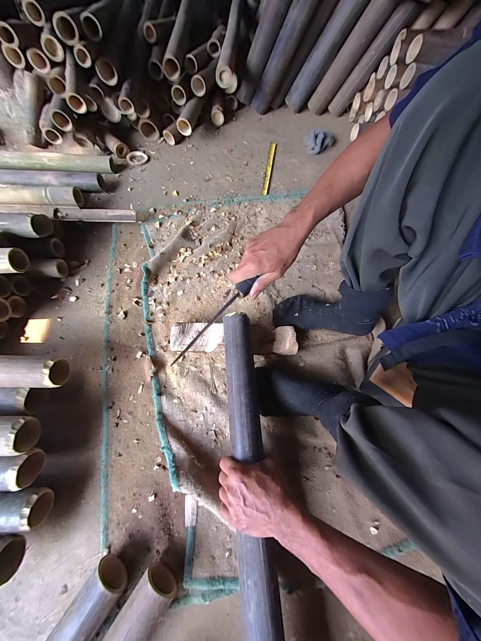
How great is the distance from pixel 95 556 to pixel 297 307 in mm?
659

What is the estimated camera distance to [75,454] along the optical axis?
47.6cm

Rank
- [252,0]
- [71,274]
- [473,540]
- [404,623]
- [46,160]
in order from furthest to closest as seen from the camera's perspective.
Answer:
[252,0]
[46,160]
[71,274]
[404,623]
[473,540]

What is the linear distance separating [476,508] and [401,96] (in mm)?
1091

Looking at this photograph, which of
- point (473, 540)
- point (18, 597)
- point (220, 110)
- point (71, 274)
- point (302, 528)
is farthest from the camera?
point (220, 110)

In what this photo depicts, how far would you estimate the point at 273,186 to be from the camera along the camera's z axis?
0.794m

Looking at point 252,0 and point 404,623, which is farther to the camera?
point 252,0

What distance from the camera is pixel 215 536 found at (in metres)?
0.427

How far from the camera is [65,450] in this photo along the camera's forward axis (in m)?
0.479

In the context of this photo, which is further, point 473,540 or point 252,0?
point 252,0

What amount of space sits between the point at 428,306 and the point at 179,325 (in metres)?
0.477

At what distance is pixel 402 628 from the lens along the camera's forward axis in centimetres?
21.0

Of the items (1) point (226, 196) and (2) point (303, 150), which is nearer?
(1) point (226, 196)

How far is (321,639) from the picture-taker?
0.378 m

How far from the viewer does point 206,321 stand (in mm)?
596

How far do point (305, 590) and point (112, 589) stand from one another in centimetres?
32.8

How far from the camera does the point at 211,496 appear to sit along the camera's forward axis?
0.416 m

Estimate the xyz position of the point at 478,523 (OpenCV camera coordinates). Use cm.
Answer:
(12.3, 10.4, 11.4)

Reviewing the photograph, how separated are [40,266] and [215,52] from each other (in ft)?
3.361

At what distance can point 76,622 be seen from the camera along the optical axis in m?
0.340

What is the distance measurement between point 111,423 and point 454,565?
56.3cm

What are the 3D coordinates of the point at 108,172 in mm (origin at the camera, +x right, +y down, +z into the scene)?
(-465, -523, 783)

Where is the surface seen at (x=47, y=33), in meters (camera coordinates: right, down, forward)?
(-0.499, -0.744, 0.575)
